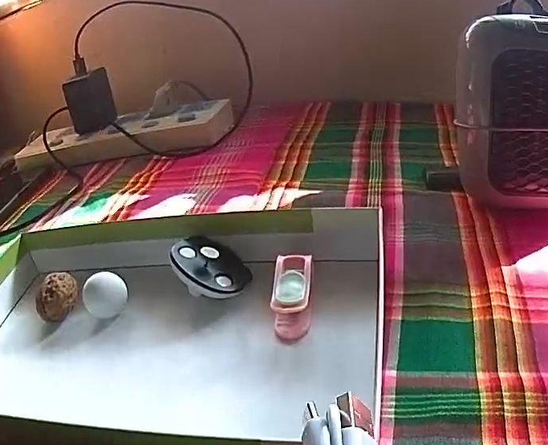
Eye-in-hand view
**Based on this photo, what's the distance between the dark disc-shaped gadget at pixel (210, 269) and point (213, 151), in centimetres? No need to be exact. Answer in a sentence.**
The straight-line distance between the dark disc-shaped gadget at pixel (210, 269) and point (213, 151) is 23cm.

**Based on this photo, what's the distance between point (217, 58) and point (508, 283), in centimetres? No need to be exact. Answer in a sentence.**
The straight-line distance between point (217, 58) and point (508, 283) is 44cm.

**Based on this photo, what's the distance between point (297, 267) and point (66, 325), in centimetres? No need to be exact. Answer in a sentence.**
The straight-line distance between point (297, 267) and point (66, 325) is 14cm.

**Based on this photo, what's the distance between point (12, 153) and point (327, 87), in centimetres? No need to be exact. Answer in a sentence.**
The straight-line distance between point (12, 153) and point (327, 87) is 46cm.

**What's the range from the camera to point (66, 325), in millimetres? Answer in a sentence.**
In this image, the depth of point (66, 325) is roughly 274mm.

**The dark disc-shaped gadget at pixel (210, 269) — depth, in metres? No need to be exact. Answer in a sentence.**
From where the picture was taken, the dark disc-shaped gadget at pixel (210, 269) is about 0.27m away.

